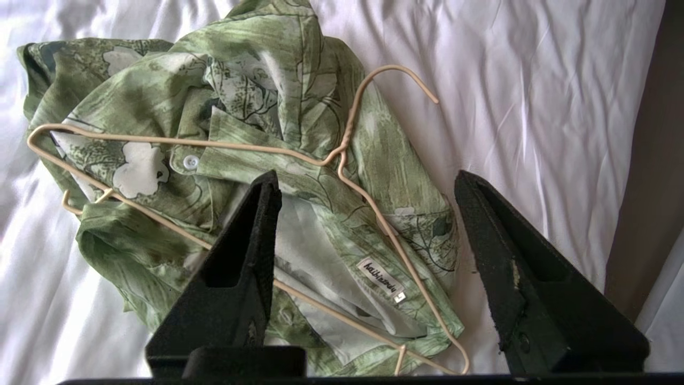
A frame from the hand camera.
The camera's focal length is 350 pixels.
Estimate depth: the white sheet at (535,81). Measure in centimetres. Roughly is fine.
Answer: 40 cm
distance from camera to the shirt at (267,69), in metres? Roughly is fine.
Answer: 0.25 m
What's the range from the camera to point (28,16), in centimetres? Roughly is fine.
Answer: 28 cm
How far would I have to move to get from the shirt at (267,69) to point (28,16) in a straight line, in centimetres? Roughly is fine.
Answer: 20 cm
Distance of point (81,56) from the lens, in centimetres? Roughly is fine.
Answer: 26 cm
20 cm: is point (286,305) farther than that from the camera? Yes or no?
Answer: Yes
